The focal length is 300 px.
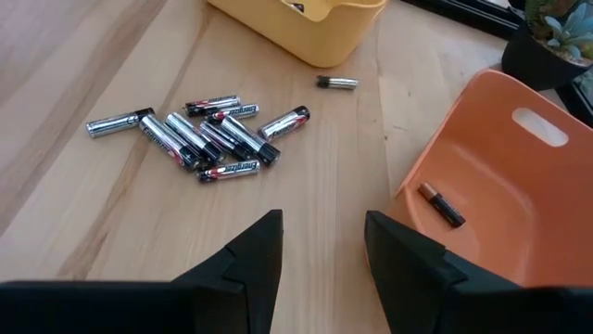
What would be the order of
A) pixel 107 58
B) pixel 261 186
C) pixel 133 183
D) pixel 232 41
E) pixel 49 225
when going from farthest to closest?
pixel 232 41
pixel 107 58
pixel 261 186
pixel 133 183
pixel 49 225

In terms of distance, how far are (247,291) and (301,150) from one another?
19.0 cm

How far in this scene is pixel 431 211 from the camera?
0.243 meters

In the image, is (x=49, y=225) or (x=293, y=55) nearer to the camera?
(x=49, y=225)

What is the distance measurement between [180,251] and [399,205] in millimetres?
127

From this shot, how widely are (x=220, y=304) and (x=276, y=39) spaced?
29.1 centimetres

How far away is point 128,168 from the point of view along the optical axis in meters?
0.194

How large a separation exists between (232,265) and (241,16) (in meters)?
0.291

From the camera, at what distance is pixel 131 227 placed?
0.574 ft

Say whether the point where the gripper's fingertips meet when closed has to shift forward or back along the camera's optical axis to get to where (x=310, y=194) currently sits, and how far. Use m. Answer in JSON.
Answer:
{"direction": "forward", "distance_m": 0.114}

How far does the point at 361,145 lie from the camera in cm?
26.5

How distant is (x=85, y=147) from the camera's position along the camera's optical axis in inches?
7.64

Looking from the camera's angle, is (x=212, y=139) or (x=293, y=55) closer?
(x=212, y=139)

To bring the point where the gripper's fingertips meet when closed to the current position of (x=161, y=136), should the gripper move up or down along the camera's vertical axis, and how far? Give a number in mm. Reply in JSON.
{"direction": "up", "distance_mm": 40}

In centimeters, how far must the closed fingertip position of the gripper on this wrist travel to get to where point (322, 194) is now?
11.7

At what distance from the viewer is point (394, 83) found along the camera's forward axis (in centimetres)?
33.2

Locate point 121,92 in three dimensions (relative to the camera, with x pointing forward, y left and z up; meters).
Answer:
(0.225, 0.132, 0.057)

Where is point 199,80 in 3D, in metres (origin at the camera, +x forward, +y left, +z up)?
(0.254, 0.082, 0.075)

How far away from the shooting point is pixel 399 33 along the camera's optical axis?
15.73 inches

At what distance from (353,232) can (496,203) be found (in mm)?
150

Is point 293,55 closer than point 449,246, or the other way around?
point 449,246

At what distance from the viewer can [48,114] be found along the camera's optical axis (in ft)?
0.652

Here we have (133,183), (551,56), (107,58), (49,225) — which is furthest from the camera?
(551,56)

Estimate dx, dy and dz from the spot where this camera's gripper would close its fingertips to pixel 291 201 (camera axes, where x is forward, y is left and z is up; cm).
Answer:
(10.6, 1.5, -0.5)

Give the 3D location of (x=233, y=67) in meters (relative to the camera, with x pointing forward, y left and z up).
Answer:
(0.274, 0.057, 0.092)

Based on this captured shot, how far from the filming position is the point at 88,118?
0.675 feet

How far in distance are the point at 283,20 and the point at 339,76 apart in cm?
7.8
